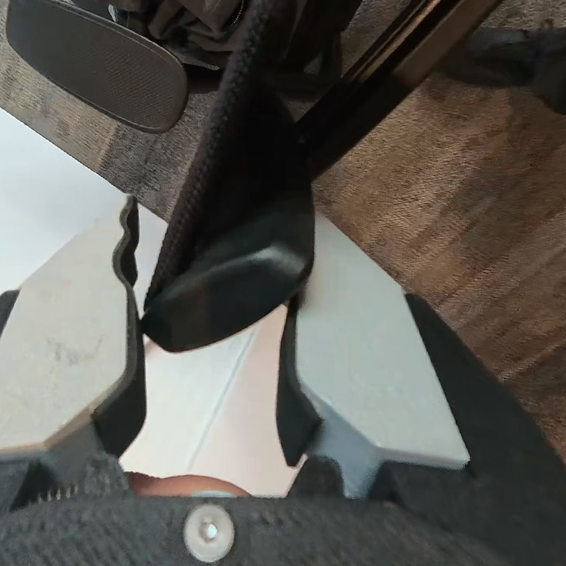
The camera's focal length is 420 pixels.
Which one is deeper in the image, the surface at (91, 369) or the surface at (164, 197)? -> The surface at (164, 197)
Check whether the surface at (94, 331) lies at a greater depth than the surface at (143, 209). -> No
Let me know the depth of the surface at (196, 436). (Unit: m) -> 0.835 m
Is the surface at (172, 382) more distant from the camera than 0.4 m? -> Yes
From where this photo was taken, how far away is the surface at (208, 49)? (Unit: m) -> 0.487 m
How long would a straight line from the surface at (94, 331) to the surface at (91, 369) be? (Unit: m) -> 0.009 m
